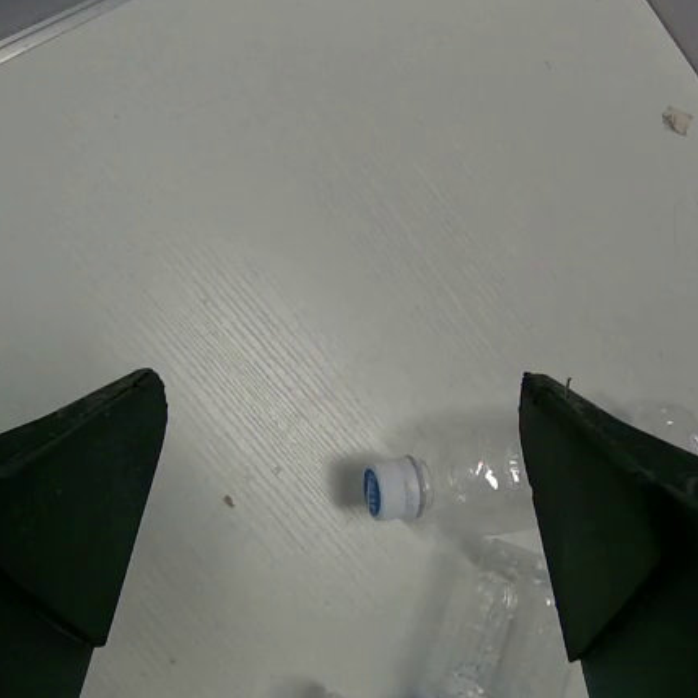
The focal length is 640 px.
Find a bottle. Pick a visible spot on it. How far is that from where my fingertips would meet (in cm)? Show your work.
Where the fingertips would meet: at (338, 387), depth ≈ 14.9 cm
Bottle: at (462, 484), depth ≈ 37.6 cm
Forward = object depth - fingertip depth = 37.6 - 14.9 = 22.7 cm
Right of the fingertips ≈ 6.5 cm
Down from the fingertips ≈ 8.2 cm
Total distance = √(forward² + right² + down²) = √(22.7² + 6.5² + 8.2²) = 25.0 cm
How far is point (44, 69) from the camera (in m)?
0.336
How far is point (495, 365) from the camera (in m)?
0.405
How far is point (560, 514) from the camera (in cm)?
11.7
